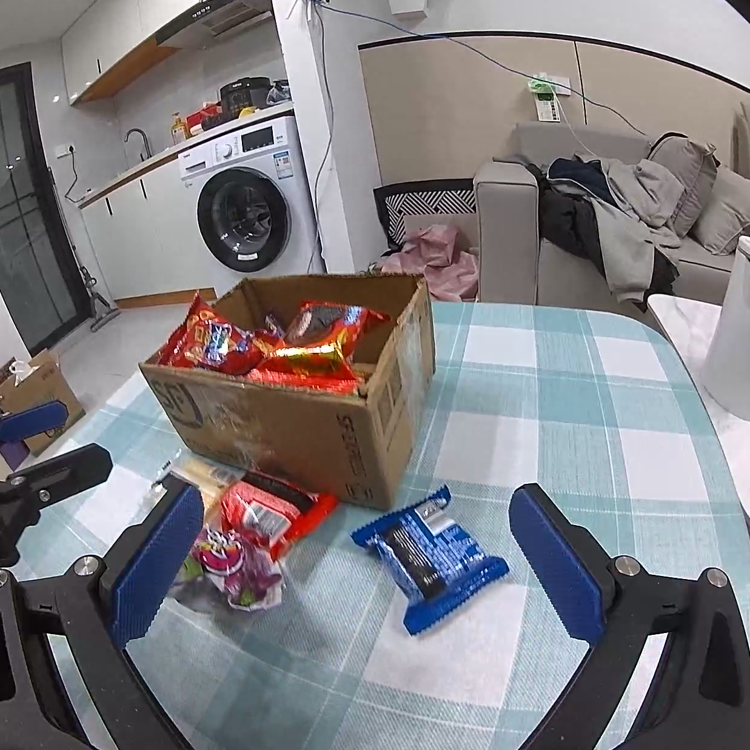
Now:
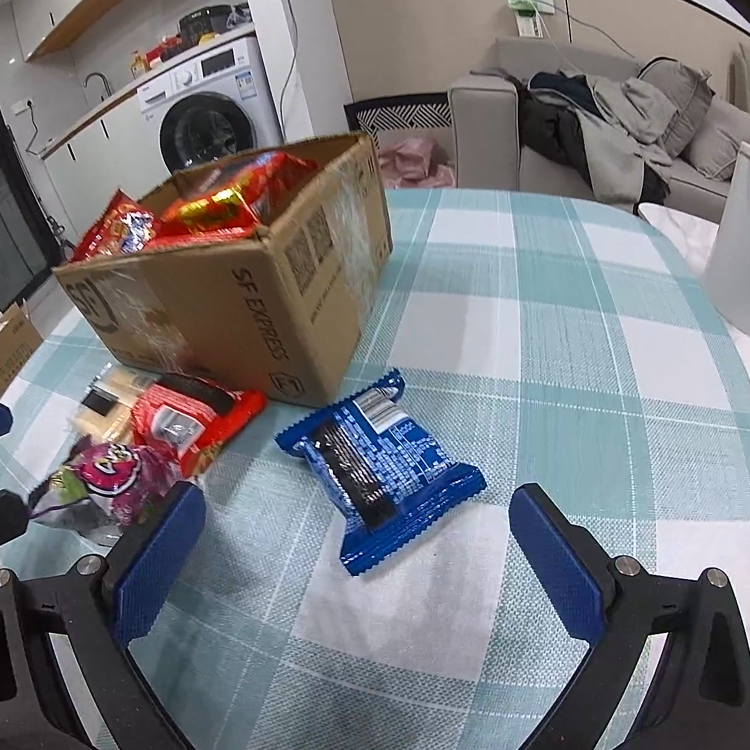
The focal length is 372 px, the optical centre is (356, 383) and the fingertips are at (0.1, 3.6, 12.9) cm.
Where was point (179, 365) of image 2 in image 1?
[259, 466]
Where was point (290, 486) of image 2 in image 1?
[359, 570]
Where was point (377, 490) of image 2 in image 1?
[434, 574]
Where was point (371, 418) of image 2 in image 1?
[429, 523]
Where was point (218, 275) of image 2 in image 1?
[322, 415]
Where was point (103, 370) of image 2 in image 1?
[176, 455]
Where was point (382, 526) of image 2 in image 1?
[435, 600]
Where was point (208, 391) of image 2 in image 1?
[291, 493]
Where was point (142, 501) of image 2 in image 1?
[244, 579]
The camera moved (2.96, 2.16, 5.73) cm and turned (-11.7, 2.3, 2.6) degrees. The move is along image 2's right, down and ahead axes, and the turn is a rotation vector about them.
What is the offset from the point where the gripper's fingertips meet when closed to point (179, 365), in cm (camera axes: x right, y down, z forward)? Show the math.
Match in image 1: (259, 466)
Lens distortion: too large to triangulate
Estimated depth ≈ 21.8 cm
Right of the camera ≈ -11.3 cm
Down from the camera ≈ -1.2 cm
From the fingertips = (right, down, depth) − fingertips = (-11.3, -1.2, 21.8) − (0.1, 3.6, 12.9) = (-11.4, -4.8, 8.9) cm
Would the fingertips close on that exact spot? no
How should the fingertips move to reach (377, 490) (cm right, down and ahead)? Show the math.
Match in image 1: (434, 574)
Lens distortion: too large to triangulate
Estimated depth ≈ 13.7 cm
Right of the camera = (x − centre x) × depth / focal length = (377 − 356) × 13.7 / 372 = 0.8 cm
Down from the camera = (y − centre y) × depth / focal length = (490 − 383) × 13.7 / 372 = 3.9 cm
From the fingertips = (right, down, depth) − fingertips = (0.8, 3.9, 13.7) − (0.1, 3.6, 12.9) = (0.7, 0.3, 0.8) cm
Would the fingertips close on that exact spot? maybe
